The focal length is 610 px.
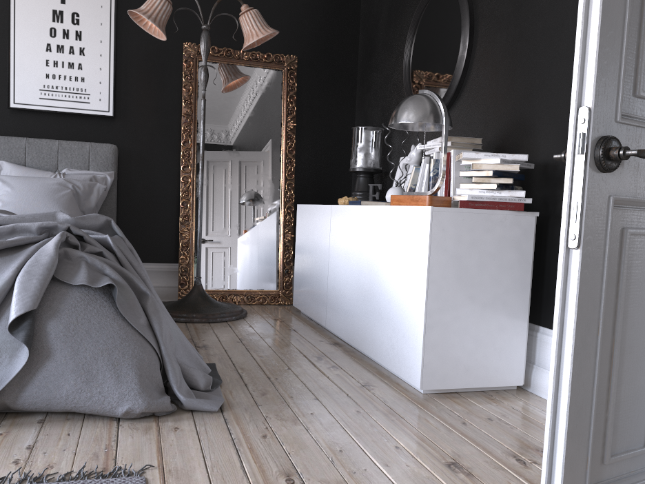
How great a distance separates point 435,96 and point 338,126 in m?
2.66

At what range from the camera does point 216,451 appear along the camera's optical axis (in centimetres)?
208

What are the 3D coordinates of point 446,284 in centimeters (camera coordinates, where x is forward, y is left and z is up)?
(279, -57, -19)

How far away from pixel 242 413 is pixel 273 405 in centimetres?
16

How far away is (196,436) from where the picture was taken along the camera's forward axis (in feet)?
7.25

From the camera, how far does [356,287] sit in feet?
11.9

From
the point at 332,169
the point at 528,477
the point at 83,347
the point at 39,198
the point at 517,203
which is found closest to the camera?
the point at 528,477

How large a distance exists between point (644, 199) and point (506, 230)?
1.47 meters

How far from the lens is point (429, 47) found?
4.20m

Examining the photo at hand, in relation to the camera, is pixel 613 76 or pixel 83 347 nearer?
pixel 613 76

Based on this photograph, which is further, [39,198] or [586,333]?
[39,198]

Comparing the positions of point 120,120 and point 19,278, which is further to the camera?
point 120,120

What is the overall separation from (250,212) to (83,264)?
2.79 metres

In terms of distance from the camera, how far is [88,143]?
491 cm

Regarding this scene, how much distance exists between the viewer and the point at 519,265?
2893 mm

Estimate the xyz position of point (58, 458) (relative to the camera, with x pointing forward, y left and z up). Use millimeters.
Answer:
(1964, 855, -703)

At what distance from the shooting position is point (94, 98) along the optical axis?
4985mm

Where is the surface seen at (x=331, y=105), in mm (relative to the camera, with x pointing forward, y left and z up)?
(5614, -85, 1240)

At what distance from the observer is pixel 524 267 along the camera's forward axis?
2.90 m

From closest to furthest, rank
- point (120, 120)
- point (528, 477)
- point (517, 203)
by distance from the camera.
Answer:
point (528, 477) < point (517, 203) < point (120, 120)

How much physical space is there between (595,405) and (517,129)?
2.17 m

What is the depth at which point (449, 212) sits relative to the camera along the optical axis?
9.08ft

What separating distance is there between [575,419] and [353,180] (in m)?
4.46
